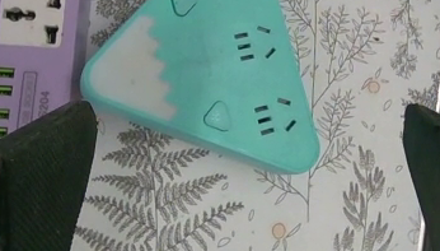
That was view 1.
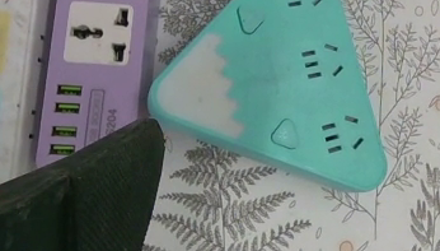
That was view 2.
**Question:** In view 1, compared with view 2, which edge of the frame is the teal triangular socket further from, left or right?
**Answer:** right

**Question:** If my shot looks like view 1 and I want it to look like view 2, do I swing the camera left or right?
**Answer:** left

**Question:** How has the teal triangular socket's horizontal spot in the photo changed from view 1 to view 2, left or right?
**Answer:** right

